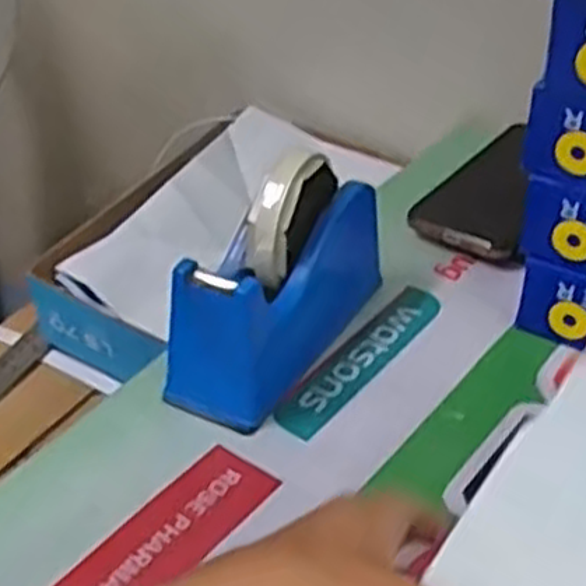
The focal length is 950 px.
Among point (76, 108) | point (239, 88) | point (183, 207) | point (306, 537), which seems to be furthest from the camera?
point (76, 108)

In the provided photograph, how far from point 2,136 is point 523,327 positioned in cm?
87.4

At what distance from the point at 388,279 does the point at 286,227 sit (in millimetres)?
124

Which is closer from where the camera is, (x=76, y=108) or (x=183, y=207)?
(x=183, y=207)

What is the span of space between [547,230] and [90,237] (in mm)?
378

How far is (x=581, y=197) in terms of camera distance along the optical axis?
0.505 meters

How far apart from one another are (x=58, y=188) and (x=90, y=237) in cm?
51.1

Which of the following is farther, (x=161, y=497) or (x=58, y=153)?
(x=58, y=153)

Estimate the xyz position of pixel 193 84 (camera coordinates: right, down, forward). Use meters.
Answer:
(-0.116, -0.243, 1.106)

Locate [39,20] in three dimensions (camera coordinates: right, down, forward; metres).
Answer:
(-0.285, -0.307, 1.065)

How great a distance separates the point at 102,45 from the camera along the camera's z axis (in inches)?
43.01

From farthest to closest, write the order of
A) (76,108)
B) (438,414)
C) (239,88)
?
(76,108) → (239,88) → (438,414)

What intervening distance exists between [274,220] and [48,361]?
33.3 cm

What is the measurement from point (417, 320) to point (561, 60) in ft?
0.579

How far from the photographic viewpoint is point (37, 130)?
3.873ft

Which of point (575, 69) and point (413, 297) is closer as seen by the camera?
point (575, 69)

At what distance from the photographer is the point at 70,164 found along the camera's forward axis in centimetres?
120.1

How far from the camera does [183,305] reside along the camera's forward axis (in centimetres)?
48.0

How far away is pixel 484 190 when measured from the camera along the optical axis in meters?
0.693

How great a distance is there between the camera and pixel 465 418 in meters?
0.512

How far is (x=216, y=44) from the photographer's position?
3.472 ft

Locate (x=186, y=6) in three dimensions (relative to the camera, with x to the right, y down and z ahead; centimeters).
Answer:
(-11.8, -31.9, 105.5)

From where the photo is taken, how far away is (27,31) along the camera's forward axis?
107.0cm
